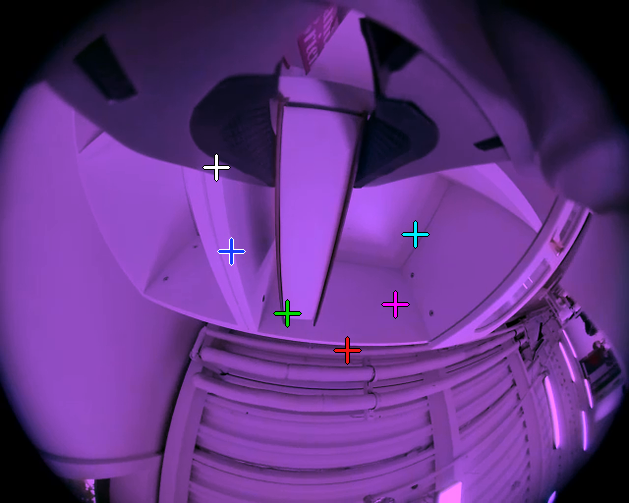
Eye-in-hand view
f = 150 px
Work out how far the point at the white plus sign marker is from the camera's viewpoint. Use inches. 1.6 in
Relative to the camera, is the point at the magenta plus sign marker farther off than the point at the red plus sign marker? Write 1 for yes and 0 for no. 0
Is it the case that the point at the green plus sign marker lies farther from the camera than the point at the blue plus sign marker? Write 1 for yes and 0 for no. 1
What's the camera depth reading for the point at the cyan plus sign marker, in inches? 14.6 in
